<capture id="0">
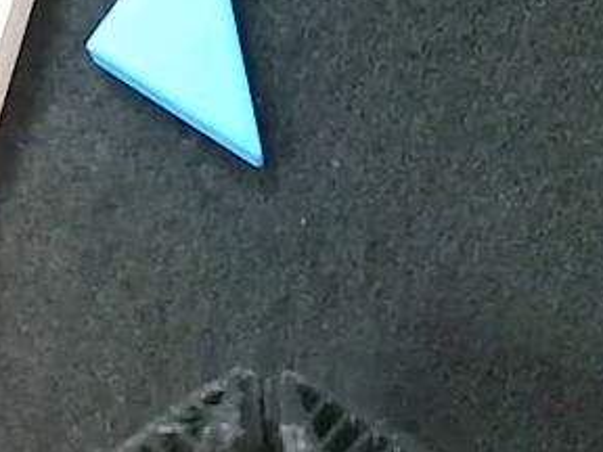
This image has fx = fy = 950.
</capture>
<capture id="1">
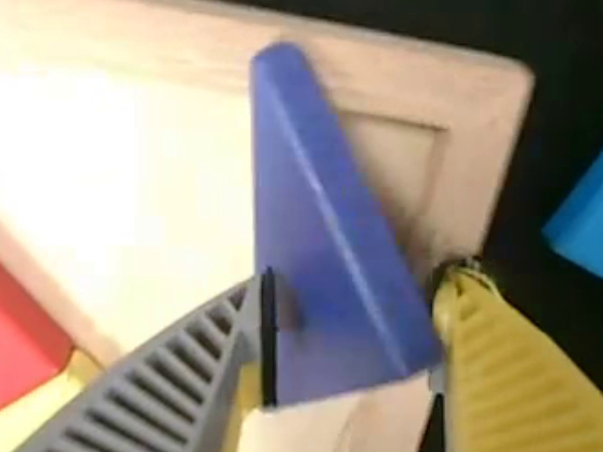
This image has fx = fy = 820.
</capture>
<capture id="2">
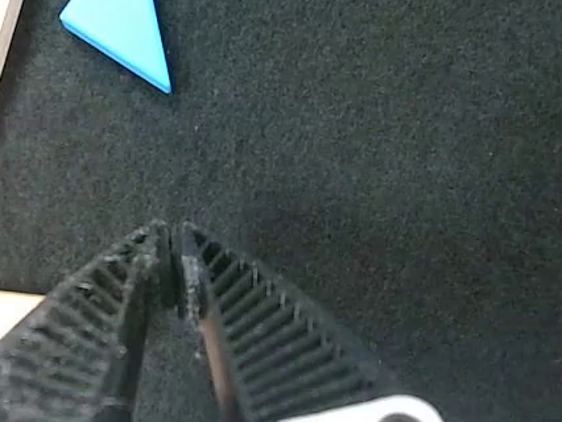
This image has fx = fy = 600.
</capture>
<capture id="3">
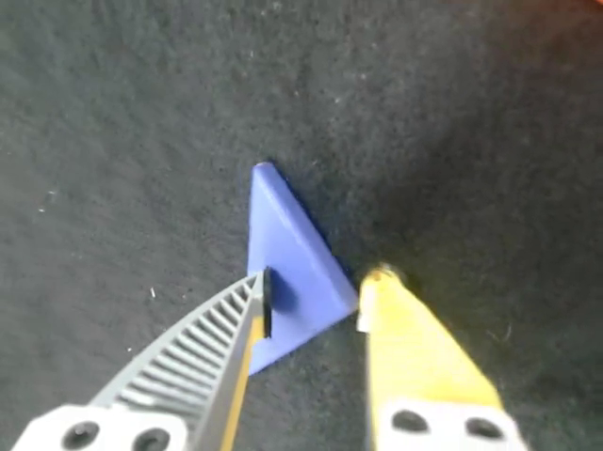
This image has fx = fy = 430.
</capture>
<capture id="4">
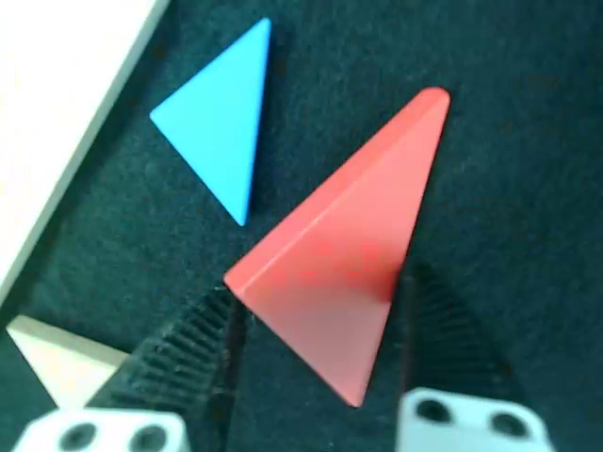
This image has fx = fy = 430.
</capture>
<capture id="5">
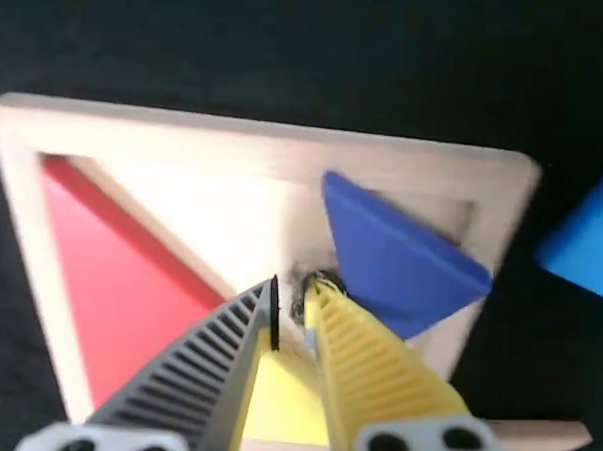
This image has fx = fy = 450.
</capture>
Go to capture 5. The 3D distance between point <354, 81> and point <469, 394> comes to 10.7 cm.
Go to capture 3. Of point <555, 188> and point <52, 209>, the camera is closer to point <555, 188>.
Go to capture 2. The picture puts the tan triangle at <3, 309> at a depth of 14.3 cm.
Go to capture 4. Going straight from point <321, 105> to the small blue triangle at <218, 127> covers 2.6 cm.
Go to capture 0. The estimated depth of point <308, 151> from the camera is 16.3 cm.
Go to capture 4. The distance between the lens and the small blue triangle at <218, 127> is 9.9 cm.
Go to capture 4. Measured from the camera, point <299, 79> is 10.4 cm away.
